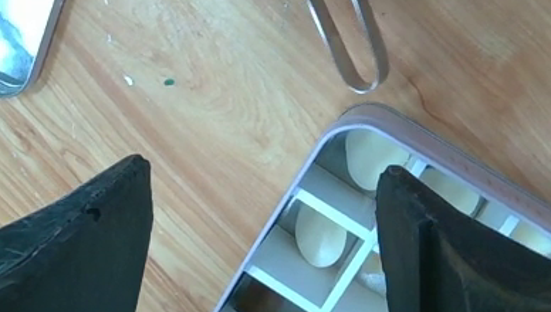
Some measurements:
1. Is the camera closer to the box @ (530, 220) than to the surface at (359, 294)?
yes
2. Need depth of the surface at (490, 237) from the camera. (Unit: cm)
~9.6 cm
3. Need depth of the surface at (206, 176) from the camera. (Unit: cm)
~35.3 cm
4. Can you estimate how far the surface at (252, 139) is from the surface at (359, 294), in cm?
~10.1 cm
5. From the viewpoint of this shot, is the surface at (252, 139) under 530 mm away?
yes
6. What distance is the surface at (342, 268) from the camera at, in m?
~0.312 m
